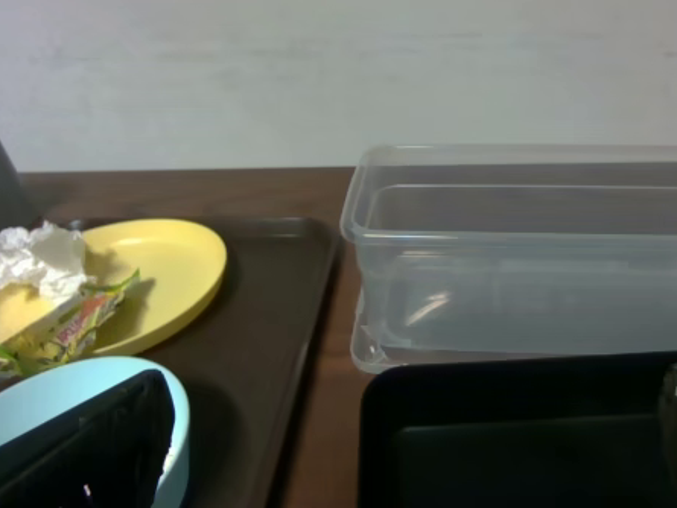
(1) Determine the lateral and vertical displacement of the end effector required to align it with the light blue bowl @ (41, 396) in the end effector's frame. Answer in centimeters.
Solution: left: 19.1 and down: 11.4
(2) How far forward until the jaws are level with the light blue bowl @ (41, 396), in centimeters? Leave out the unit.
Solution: 12.4
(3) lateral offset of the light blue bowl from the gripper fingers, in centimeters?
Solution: left: 19.1
